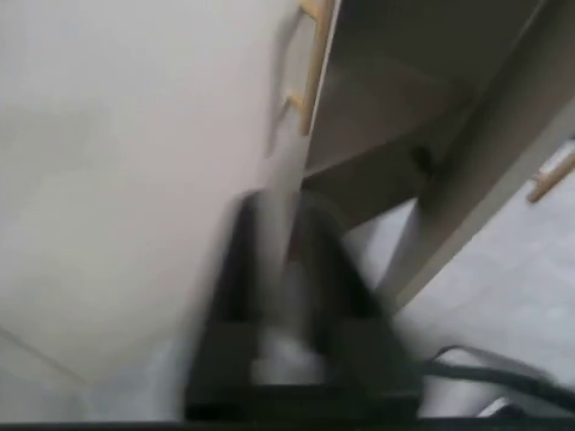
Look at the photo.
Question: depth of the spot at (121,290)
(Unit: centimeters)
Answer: 41.7 cm.

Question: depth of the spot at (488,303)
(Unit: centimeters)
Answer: 93.0 cm.

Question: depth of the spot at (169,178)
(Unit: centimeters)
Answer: 32.3 cm.

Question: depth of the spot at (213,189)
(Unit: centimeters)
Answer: 37.9 cm.

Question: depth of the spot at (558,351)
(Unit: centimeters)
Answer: 89.9 cm.

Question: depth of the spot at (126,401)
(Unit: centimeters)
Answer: 71.2 cm.

